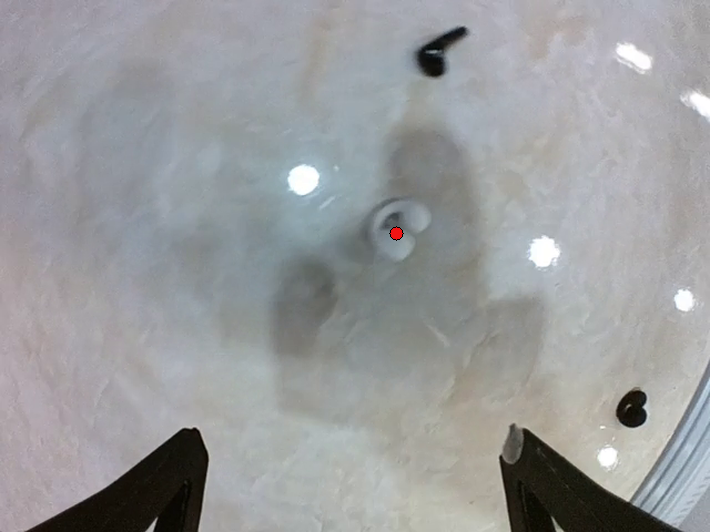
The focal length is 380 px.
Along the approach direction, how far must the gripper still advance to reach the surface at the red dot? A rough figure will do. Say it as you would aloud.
Ten centimetres
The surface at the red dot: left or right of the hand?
Right
